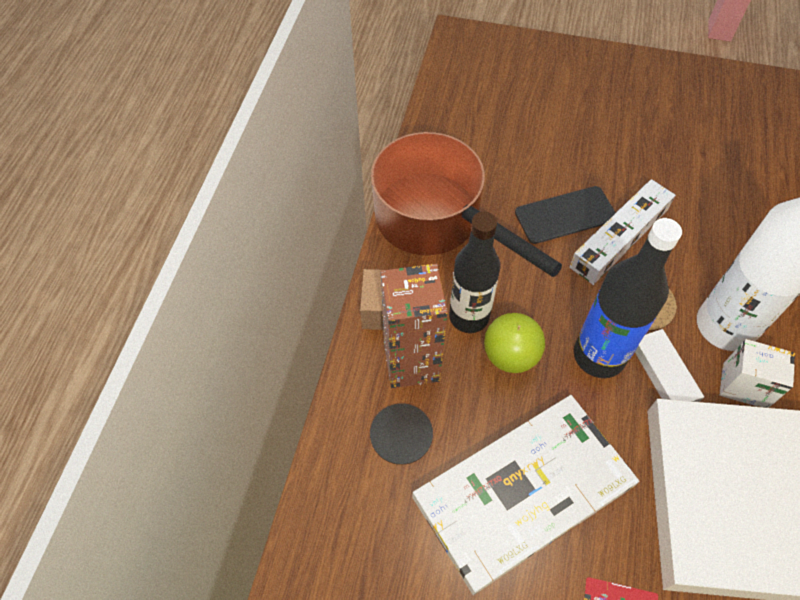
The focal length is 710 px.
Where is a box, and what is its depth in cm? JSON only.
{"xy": [667, 369], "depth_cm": 98.3}
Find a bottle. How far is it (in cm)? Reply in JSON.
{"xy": [475, 277], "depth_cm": 91.4}
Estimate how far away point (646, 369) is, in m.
1.003
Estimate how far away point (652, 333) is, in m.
1.012
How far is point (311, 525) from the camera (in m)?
0.901
